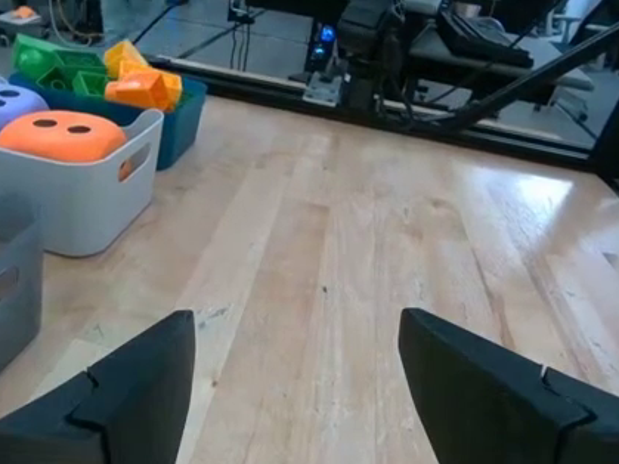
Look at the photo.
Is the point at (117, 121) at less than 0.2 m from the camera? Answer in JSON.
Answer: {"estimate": false}
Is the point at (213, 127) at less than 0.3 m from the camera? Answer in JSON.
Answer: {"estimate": false}
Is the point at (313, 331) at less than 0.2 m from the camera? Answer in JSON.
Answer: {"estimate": false}
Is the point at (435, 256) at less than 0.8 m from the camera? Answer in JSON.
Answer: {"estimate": true}
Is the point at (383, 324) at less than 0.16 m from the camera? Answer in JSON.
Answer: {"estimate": false}
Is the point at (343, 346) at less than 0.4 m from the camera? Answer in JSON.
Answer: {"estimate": true}
